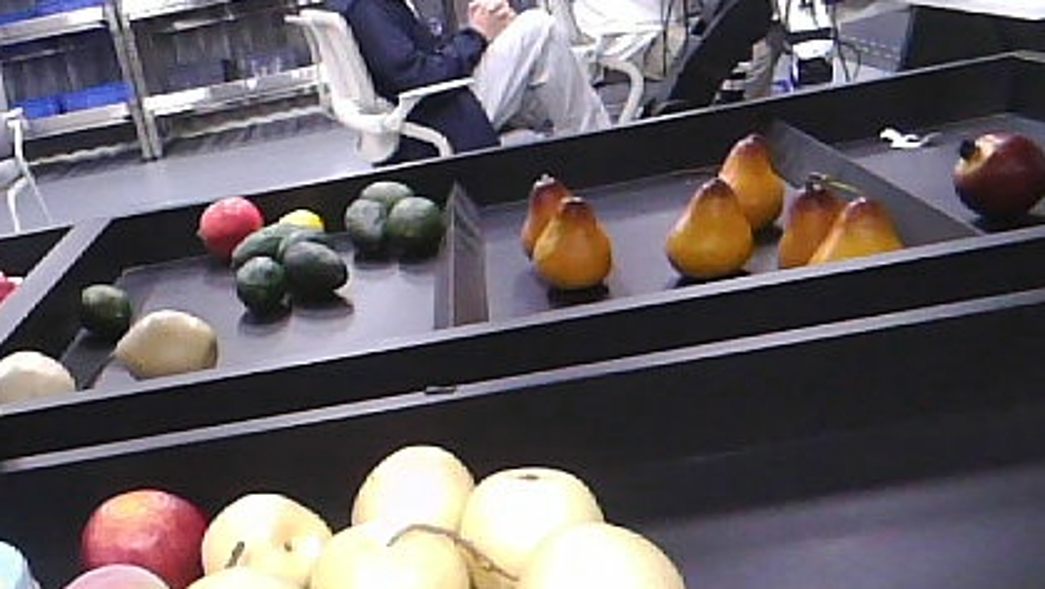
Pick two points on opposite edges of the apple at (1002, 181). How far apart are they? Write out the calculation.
True span ≈ 7.5 cm
Opposite edges: (1002, 133), (1002, 218)
Span in the image = 218 - 133 = 85 px
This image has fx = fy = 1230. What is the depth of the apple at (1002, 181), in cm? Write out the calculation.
Distance from the camera = focal length × true span / span in the image = 1230 × 7.5 / 85 = 108.5 cm
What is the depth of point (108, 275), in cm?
152.4
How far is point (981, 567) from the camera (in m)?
0.635
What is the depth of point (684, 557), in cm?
69.9
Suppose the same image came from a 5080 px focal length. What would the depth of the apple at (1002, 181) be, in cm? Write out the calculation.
Distance from the camera = focal length × true span / span in the image = 5080 × 7.5 / 85 = 448.2 cm
